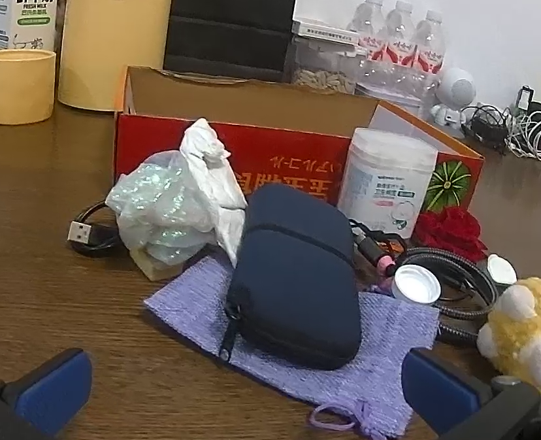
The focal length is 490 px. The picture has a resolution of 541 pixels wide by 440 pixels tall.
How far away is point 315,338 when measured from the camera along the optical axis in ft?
0.723

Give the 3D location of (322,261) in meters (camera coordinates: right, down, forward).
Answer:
(0.028, 0.023, 0.264)

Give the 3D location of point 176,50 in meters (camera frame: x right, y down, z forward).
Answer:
(-0.141, -0.259, 0.702)

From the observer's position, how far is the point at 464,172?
0.424 m

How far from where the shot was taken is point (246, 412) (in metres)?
0.202

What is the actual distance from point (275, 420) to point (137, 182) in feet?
0.470

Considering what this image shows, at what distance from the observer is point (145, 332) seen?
0.238 meters

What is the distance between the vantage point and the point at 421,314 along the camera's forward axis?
0.851ft

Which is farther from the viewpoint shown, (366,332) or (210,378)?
(366,332)

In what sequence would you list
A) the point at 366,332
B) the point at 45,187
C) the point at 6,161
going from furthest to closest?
the point at 6,161 → the point at 45,187 → the point at 366,332

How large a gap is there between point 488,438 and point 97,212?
0.319m

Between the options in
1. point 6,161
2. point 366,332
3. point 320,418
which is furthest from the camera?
point 6,161

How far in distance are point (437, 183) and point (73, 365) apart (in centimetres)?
36.9

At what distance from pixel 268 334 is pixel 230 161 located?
17.8 cm

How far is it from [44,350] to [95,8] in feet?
1.507

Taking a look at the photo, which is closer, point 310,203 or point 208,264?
point 208,264

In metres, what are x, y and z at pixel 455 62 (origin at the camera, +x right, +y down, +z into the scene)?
(0.375, -0.318, 0.903)

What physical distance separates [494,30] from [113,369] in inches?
38.57

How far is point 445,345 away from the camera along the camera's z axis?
0.894 ft

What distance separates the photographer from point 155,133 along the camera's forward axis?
0.340 m

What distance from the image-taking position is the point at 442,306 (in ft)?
0.934

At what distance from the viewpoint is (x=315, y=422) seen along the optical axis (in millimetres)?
201

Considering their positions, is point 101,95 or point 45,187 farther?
point 101,95
